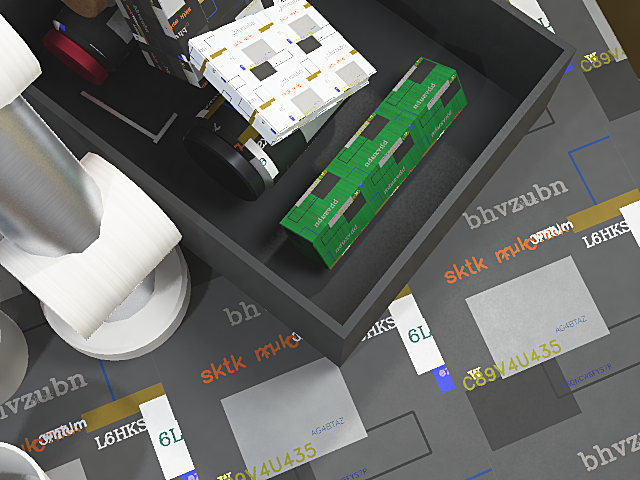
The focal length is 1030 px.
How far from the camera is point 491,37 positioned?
2.868 ft

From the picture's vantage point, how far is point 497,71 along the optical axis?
2.999 feet

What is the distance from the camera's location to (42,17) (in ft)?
2.965

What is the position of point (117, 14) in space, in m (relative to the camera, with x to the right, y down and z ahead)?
(-0.173, -0.193, 0.879)

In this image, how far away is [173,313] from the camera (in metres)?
0.838

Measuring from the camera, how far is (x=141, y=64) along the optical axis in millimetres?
937

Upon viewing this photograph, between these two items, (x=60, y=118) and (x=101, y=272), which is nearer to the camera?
(x=101, y=272)

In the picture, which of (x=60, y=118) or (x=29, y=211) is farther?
(x=60, y=118)

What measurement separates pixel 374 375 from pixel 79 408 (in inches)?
9.68

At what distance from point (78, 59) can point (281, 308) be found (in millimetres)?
278

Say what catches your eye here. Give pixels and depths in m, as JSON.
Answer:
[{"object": "hex key", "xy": [130, 122], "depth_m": 0.914}, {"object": "box", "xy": [374, 162], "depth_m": 0.852}]

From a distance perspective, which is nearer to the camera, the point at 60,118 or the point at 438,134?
the point at 60,118

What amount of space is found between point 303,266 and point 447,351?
142 millimetres

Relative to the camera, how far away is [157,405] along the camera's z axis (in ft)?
2.788

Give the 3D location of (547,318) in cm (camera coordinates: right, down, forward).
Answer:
(19.4, 6.7, 87.4)

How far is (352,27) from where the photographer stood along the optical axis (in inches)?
37.41

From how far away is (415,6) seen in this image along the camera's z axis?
3.014 feet

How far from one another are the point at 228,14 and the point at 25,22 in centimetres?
20.5
